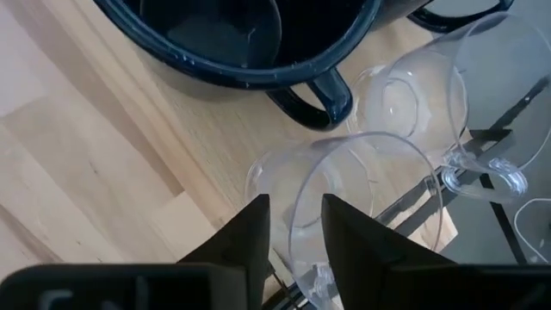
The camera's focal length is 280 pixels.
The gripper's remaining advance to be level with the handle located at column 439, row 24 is 12.0 centimetres.
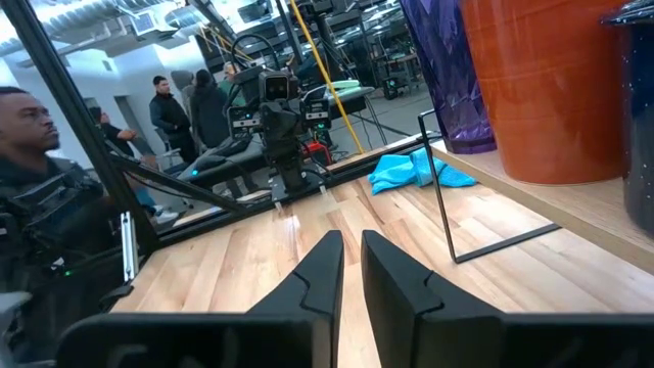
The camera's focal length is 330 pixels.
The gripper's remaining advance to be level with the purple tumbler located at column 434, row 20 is 18.9 centimetres.
